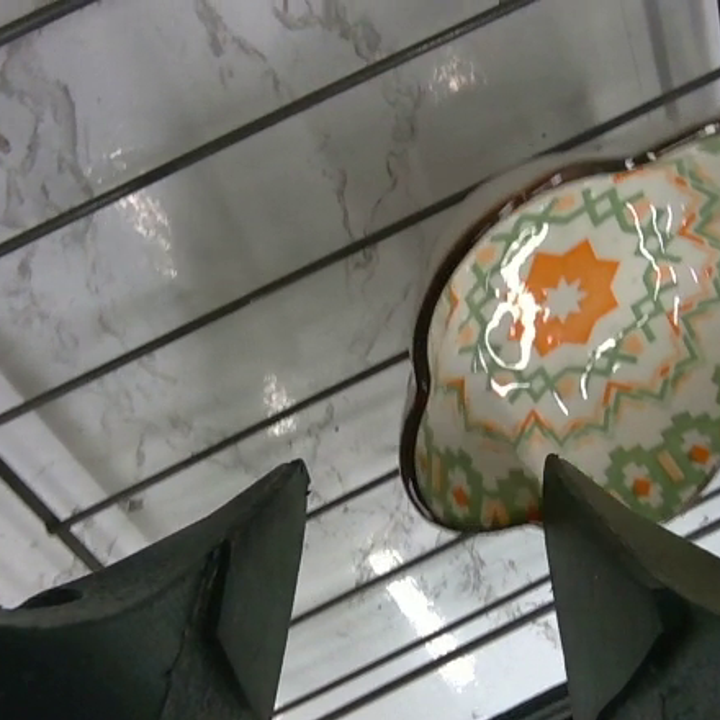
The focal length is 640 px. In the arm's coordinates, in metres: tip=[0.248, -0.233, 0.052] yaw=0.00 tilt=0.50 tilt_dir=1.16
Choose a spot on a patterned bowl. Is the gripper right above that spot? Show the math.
Patterned bowl: pixel (629, 315)
Where the gripper would land: (422, 475)
Offset right in the picture: about 0.050 m
Offset up in the picture: about 0.034 m
Picture right, in the arm's axes = (cos(yaw), sin(yaw)) = (cos(0.00), sin(0.00)) = (1.000, 0.000)
Picture up, in the arm's axes = (-sin(yaw), cos(yaw)) = (0.000, 1.000)
Move = offset right * picture right + offset up * picture up = 0.050 * (1.000, 0.000) + 0.034 * (0.000, 1.000) = (0.050, 0.034) m
Target = tip + move = (0.248, -0.233) + (0.050, 0.034) = (0.298, -0.199) m
Length of the move = sqrt(0.050^2 + 0.034^2) = 0.060 m
Lined up (within 0.02 m)? 0.060 >= 0.02, so no
